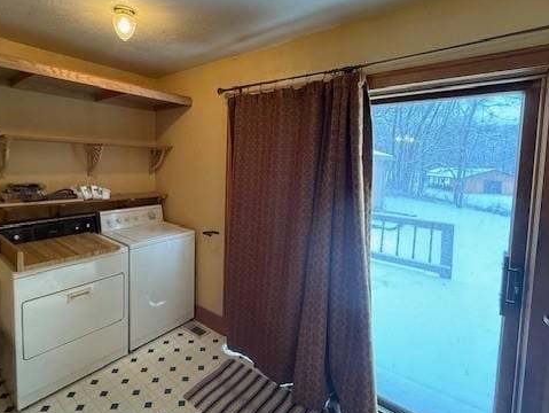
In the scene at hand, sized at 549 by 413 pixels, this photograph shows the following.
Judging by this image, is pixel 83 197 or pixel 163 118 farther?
pixel 163 118

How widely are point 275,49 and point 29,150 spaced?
2012 millimetres

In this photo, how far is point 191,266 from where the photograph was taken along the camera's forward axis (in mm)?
2659

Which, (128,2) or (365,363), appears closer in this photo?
(128,2)

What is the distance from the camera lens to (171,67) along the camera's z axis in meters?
2.45

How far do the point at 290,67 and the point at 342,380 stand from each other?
1.96 metres

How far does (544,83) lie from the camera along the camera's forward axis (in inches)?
54.6

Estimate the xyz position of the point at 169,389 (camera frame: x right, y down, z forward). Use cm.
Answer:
(-71, 119, 198)

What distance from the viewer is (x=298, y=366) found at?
1.92m

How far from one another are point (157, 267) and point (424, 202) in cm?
196

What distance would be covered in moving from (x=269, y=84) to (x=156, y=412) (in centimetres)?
222

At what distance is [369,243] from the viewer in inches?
69.6

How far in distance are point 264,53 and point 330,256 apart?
1.49 m

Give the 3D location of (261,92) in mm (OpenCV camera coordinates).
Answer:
(-101, -830, 2060)

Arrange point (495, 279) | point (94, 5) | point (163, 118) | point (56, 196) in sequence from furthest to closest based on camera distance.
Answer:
1. point (163, 118)
2. point (56, 196)
3. point (495, 279)
4. point (94, 5)

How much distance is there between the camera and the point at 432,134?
5.69 ft

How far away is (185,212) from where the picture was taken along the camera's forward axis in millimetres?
2718

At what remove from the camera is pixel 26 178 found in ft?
6.68

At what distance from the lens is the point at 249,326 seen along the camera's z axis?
88.9 inches

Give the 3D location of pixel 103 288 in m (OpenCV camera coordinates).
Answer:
(-1.20, 0.57, 1.99)

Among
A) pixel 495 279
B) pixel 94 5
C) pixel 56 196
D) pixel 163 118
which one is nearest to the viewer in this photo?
pixel 94 5

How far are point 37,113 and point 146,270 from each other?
149 centimetres

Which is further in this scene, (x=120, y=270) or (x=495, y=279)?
(x=120, y=270)
